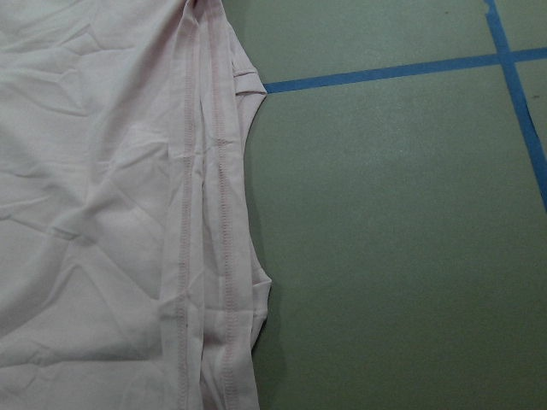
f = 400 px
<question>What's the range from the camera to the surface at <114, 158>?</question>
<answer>Depth: 12.2 in.</answer>
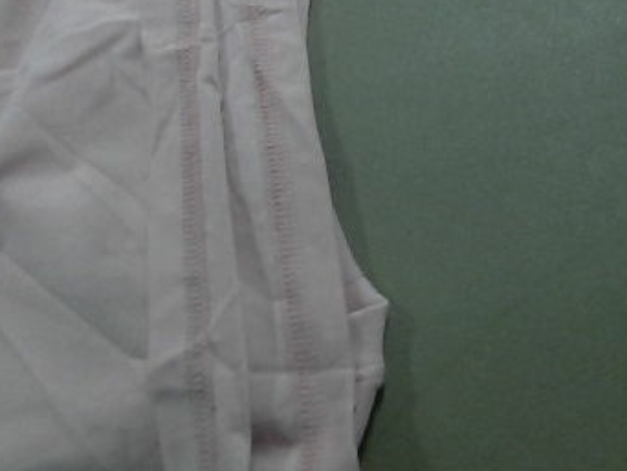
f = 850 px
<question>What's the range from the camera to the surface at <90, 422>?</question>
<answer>Depth: 10.6 in.</answer>
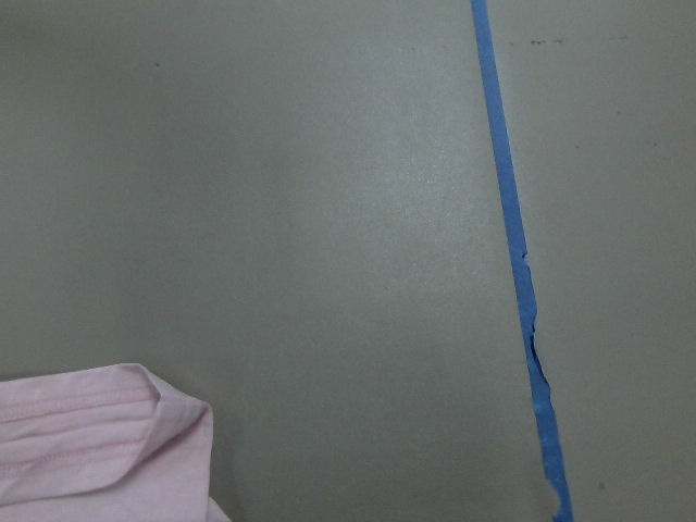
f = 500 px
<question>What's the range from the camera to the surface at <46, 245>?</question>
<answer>Depth: 11.2 in.</answer>
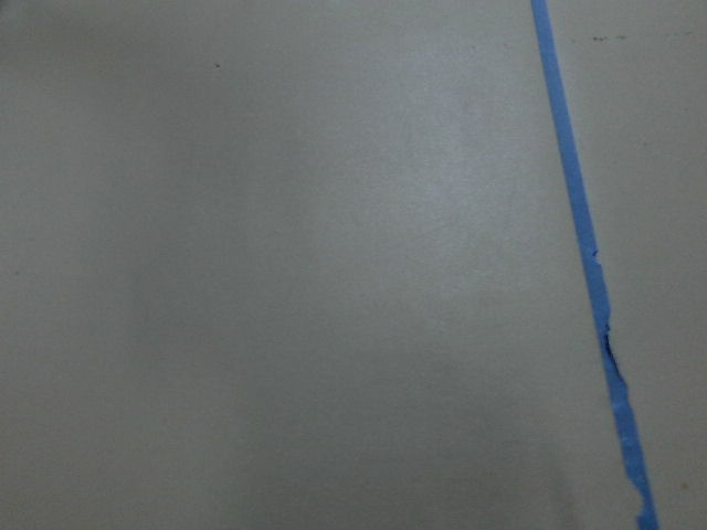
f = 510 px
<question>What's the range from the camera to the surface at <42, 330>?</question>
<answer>Depth: 11.1 in.</answer>
